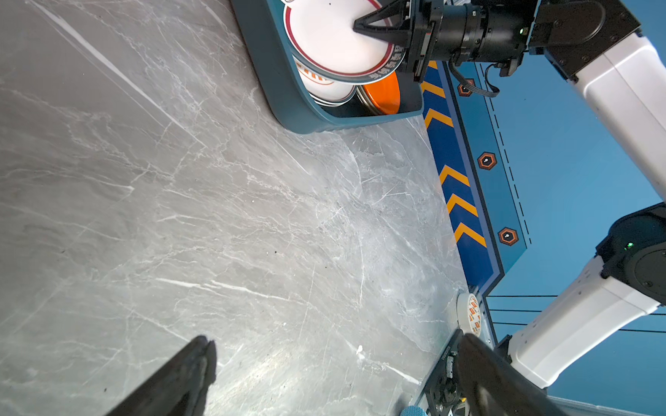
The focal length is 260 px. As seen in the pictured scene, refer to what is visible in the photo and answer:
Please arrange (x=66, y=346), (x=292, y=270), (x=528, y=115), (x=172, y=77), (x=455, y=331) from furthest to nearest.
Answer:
1. (x=528, y=115)
2. (x=455, y=331)
3. (x=292, y=270)
4. (x=172, y=77)
5. (x=66, y=346)

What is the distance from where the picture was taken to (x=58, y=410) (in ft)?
0.493

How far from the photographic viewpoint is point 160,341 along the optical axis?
0.623 ft

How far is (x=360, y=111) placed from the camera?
43.6 cm

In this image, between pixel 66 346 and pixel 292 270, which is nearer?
pixel 66 346

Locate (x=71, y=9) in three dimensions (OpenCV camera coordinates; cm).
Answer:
(-19.3, -13.8, 18.8)

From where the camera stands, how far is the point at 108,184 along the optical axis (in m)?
0.186

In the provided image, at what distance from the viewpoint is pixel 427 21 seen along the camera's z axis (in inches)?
11.18

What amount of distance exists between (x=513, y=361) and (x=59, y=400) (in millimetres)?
506

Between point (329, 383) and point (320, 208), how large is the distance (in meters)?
0.190

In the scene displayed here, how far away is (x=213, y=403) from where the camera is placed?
20.6 cm

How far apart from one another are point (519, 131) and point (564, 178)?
143mm

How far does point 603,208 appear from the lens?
1.843ft

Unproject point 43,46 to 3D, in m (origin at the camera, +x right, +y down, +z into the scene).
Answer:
(-0.197, -0.103, 0.174)

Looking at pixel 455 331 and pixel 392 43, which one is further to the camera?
pixel 455 331

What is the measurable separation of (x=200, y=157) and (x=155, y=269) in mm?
97

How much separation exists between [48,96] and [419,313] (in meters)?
0.518

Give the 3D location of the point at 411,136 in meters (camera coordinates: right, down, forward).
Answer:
(0.188, -0.160, 0.606)

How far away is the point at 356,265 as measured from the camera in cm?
36.7

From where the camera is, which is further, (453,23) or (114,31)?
(453,23)

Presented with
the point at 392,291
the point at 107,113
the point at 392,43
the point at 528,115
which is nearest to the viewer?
the point at 107,113

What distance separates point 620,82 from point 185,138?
1.371 feet

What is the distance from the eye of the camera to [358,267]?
1.206 ft
